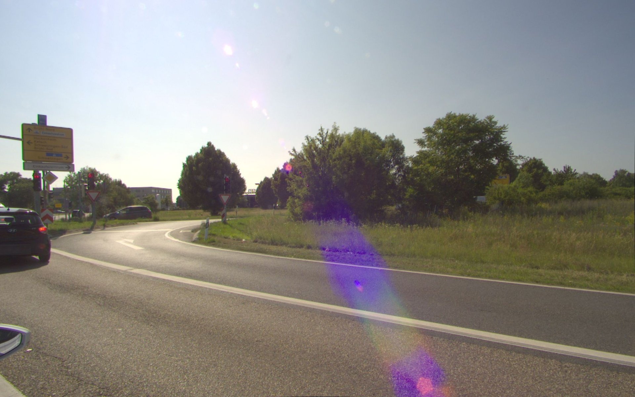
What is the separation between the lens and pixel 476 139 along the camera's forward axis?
28548mm

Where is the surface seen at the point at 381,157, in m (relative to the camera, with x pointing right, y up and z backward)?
(4.87, 3.51, -25.04)

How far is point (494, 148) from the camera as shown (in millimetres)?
33103

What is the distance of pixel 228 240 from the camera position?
14567 millimetres

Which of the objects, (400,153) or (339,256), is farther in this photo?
(400,153)

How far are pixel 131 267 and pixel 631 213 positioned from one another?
1083 inches

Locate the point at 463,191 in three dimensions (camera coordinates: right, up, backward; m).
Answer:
(12.69, 1.09, -28.22)

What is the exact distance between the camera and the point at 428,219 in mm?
22623

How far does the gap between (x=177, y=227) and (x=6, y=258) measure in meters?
11.4

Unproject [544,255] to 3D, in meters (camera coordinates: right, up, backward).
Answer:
(6.39, -1.38, -9.13)

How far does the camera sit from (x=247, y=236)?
53.3 feet

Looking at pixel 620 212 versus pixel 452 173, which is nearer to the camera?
pixel 620 212

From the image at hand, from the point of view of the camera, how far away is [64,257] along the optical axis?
961cm

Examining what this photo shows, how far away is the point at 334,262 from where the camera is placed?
8919 millimetres

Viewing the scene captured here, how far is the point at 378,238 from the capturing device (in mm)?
11921

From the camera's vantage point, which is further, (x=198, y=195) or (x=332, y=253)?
(x=198, y=195)

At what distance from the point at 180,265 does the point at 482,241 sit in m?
9.74

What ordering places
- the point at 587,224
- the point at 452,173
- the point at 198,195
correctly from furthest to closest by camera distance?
1. the point at 198,195
2. the point at 452,173
3. the point at 587,224

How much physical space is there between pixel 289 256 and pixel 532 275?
20.6 feet

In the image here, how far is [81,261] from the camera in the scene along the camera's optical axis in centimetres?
900

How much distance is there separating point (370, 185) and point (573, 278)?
16.9 meters

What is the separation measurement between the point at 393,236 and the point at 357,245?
209 cm

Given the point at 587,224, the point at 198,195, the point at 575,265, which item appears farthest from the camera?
the point at 198,195
